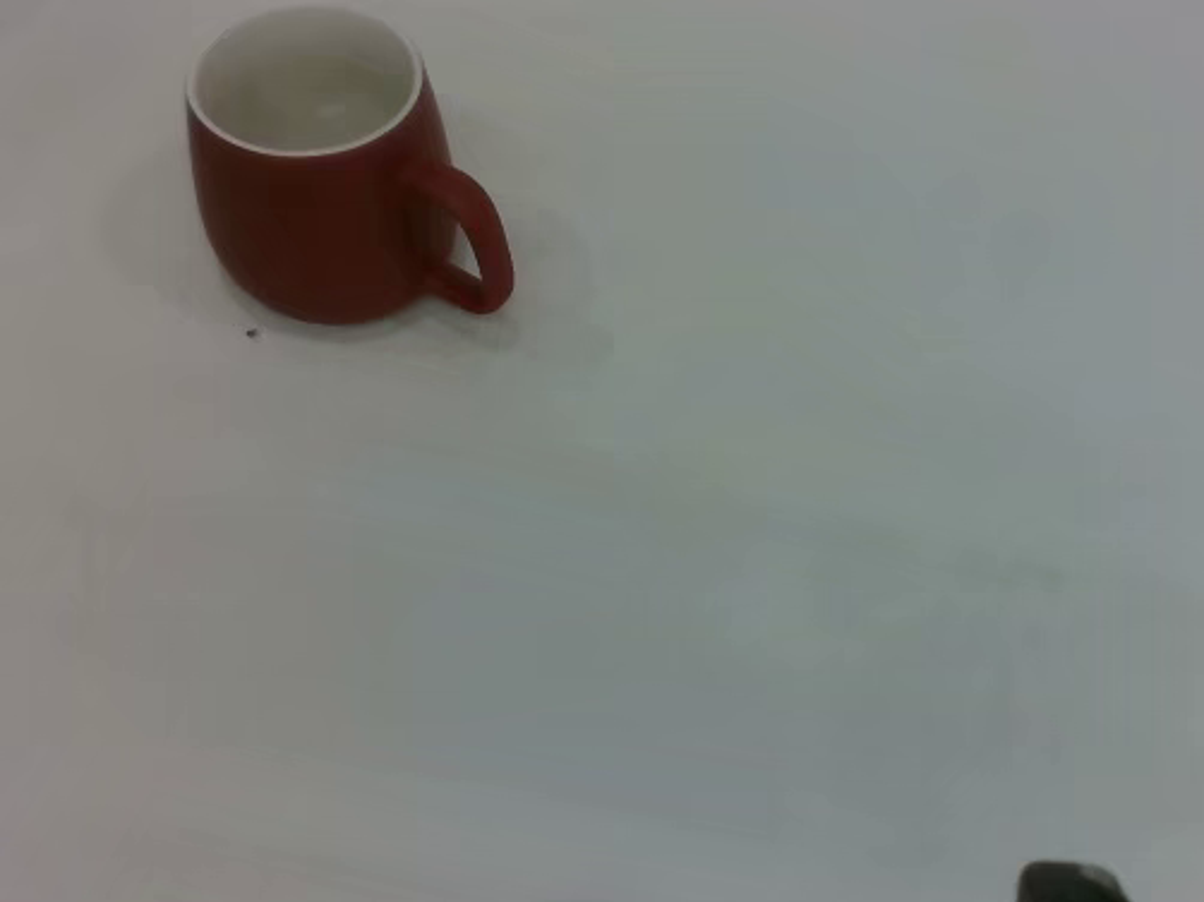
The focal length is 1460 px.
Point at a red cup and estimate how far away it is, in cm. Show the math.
Pixel: (332, 200)
Edges: (212, 243), (442, 130)
Apparent size = √((442 − 212)² + (243 − 130)²) = 256 px
Physical size ≈ 9.8 cm
Distance = focal length × physical size ÷ apparent size = 1460 × 9.8 ÷ 256 = 55.9 cm
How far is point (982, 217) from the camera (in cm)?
64.4
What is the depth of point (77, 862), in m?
0.467
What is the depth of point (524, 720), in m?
0.505
